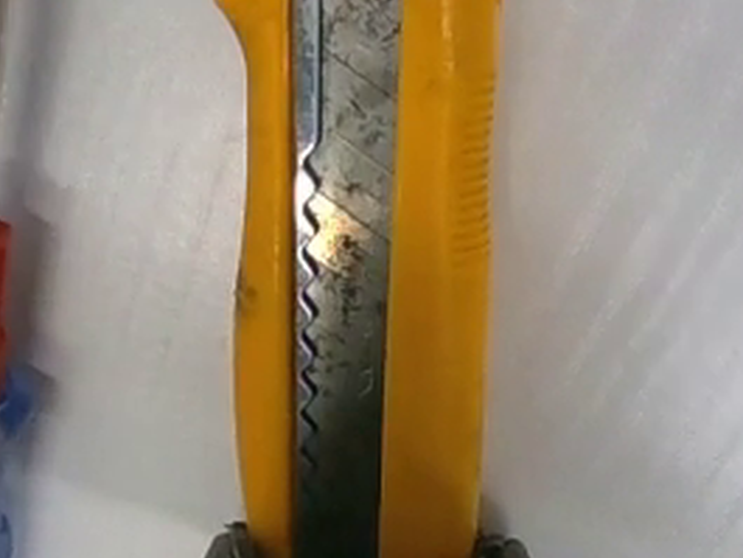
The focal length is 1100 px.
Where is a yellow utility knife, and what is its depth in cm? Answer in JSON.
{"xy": [365, 21], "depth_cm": 10.9}
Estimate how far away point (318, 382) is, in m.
0.125
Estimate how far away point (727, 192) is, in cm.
12.7
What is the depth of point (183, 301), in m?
0.142
